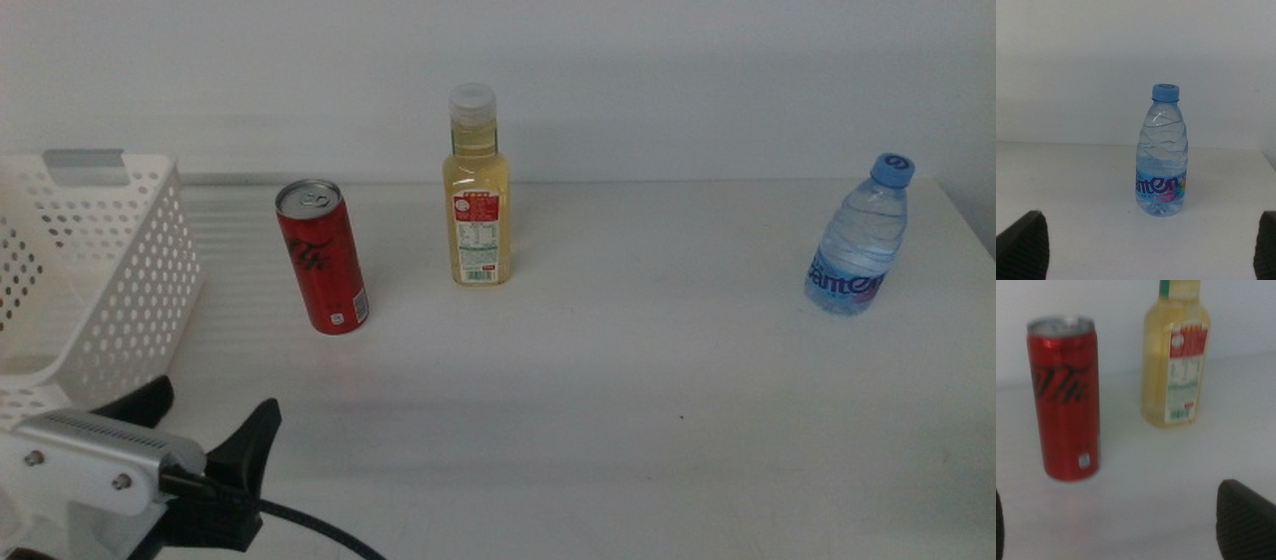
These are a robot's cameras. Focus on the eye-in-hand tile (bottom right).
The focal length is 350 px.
the yellow bottle near (1176, 358) observed depth - 37.4 cm
the red can near (1063, 396) L/R - Left
side shift to align with the yellow bottle near (1176, 358) - Right: 7.7 cm
the red can near (1063, 396) distance along gripper axis - 17.1 cm
